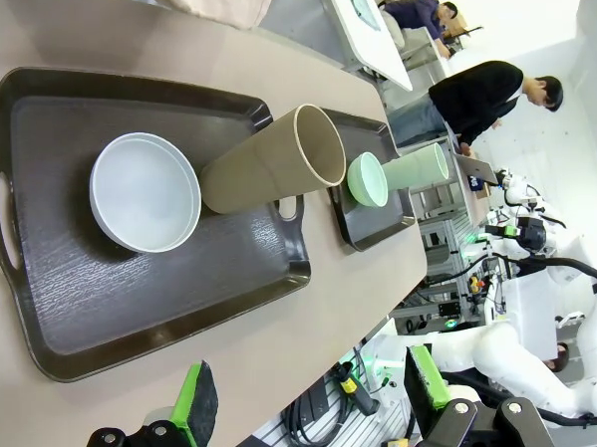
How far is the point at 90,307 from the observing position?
293 mm

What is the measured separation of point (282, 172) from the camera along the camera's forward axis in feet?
1.163

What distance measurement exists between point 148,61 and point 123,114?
0.337ft

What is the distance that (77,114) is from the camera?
1.046ft

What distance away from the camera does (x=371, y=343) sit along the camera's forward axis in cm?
98.7

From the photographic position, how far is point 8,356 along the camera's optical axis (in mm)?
213

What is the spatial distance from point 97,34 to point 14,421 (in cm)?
42.6

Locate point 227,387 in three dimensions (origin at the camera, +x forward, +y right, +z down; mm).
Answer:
(432, -91, 214)

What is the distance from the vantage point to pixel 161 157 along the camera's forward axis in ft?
1.206

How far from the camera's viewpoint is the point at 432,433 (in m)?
0.079

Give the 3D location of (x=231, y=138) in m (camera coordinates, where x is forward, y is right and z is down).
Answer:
(0.541, -0.102, -0.131)

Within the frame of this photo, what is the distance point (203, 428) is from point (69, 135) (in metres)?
0.329

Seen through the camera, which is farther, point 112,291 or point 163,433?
point 112,291

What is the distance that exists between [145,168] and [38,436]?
0.945 ft

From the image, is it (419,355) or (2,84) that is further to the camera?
(2,84)

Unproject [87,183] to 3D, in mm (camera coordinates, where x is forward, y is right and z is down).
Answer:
(320, -212, -41)

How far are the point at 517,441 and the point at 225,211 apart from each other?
0.418 meters

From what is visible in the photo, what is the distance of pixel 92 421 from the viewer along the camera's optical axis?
0.266 m

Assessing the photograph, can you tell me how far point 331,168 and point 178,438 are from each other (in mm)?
343

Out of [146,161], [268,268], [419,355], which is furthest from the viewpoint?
[268,268]

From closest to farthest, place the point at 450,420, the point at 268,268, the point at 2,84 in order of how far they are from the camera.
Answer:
the point at 450,420 → the point at 2,84 → the point at 268,268

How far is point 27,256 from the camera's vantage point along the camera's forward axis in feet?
0.824

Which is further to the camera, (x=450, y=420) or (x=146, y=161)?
(x=146, y=161)
